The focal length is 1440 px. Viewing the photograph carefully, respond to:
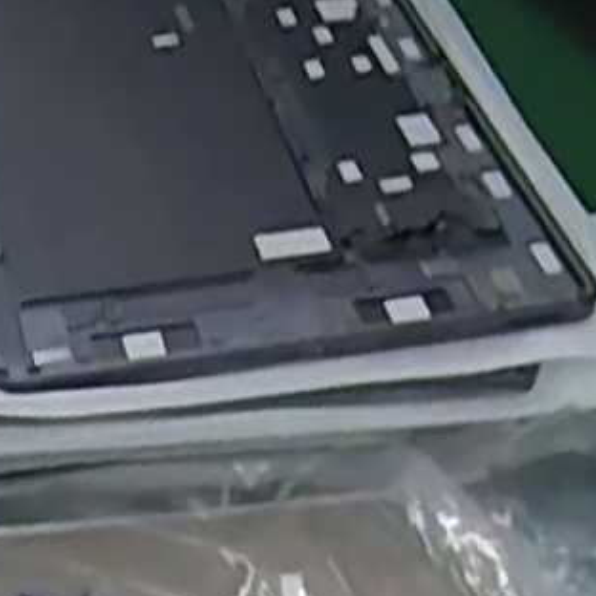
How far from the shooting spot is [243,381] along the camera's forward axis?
36.4 cm

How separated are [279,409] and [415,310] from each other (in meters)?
0.056

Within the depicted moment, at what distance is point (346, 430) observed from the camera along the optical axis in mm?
368

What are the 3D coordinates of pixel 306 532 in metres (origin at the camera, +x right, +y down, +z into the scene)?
(0.002, 0.062, 0.379)

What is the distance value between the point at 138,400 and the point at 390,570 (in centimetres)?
7.6

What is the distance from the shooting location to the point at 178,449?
0.365 metres

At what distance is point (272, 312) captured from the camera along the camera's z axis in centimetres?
38.8

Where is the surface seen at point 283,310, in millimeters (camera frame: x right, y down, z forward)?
(-4, 3, 389)

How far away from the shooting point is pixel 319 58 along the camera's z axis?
492mm

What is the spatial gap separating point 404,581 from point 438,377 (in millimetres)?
54

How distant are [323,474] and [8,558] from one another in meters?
0.086

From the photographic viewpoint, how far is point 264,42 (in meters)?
0.496

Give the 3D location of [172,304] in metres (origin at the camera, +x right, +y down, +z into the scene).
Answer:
(-0.034, 0.002, 0.386)

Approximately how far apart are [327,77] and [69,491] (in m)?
0.180

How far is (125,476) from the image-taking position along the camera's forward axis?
0.376 metres

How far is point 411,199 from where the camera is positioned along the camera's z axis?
434mm

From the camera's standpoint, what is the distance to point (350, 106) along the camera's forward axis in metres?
0.475
